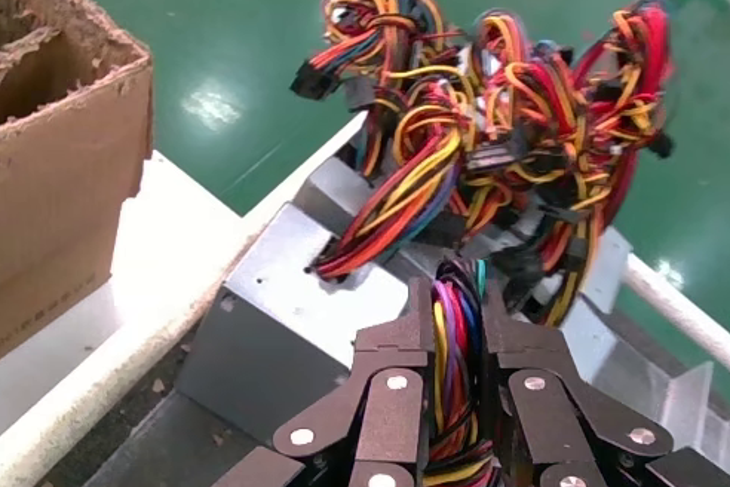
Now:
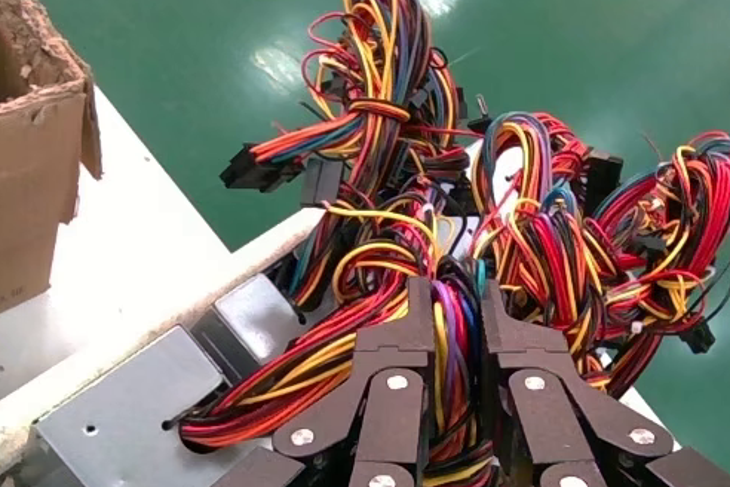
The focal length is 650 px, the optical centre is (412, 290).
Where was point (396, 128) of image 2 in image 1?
[406, 36]
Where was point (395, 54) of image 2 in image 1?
out of view
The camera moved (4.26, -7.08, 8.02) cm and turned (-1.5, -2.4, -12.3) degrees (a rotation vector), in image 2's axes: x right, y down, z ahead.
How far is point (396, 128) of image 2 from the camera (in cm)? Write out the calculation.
Same point in image 1: (406, 36)
Lens distortion: small
With the camera's turn undone = (406, 36) rotated by (1.5, 2.4, 12.3) degrees = (490, 23)
Disparity in y = 23 - 128 = -105 px
Pixels from centre = 23 - 290 = -267 px
Depth = (focal length * move down - pixels from centre * move ahead) / disparity = (650 * (-7.08) - (-267) * 8.02) / (-105) = (-4602 - (-2141.34)) / (-105) = -2460.66 / (-105) = 23.4 cm
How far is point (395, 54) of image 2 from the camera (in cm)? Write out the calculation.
Same point in image 1: out of view, so can't triangulate
Depth by eye ≈ 24.2 cm
